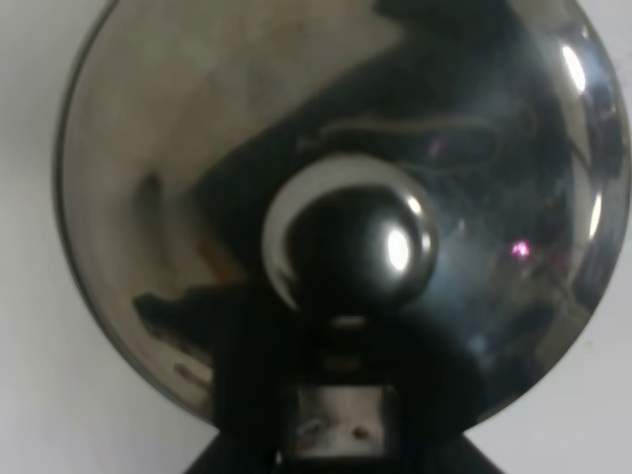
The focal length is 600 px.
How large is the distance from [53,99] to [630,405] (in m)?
0.230

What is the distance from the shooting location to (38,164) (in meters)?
0.210

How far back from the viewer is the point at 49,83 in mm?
206

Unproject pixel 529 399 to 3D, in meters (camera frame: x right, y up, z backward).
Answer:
(0.077, -0.059, -0.217)

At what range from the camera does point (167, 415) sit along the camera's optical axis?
22.0 cm

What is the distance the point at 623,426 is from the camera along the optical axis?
219 millimetres

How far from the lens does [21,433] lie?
222 mm

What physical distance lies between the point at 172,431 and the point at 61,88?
127 mm

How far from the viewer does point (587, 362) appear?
0.216 m

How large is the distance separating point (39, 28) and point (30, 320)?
0.332 feet

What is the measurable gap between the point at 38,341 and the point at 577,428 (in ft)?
0.645

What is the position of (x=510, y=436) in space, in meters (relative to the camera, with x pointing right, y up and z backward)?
(0.071, -0.073, -0.220)

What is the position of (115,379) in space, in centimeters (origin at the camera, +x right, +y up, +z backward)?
(-7.2, -5.2, -21.9)

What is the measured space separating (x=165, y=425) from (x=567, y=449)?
0.146 meters

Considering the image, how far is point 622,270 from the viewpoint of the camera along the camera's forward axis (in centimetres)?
21.2

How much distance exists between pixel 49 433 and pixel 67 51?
0.446 ft

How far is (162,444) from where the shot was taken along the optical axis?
221mm

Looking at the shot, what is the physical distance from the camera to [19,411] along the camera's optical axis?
0.724 ft
